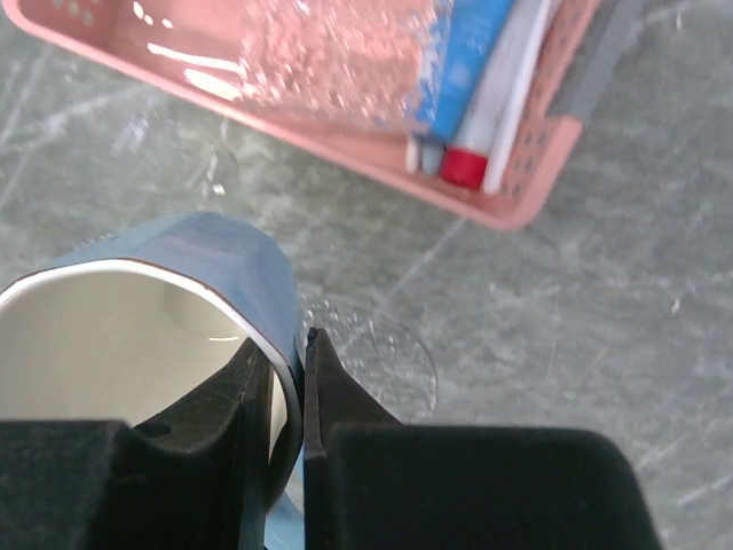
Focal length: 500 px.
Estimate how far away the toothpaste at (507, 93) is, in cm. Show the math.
Actual size ≈ 2.8 cm
Opposite edges: (479, 84), (525, 99)
Size in pixels = √((525 − 479)² + (99 − 84)²) = 48 px
Distance from the camera = focal length × actual size ÷ size in pixels = 500 × 2.8 ÷ 48 = 29.2 cm
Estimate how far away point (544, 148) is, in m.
0.254
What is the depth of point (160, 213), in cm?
34.9
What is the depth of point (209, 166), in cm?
34.1
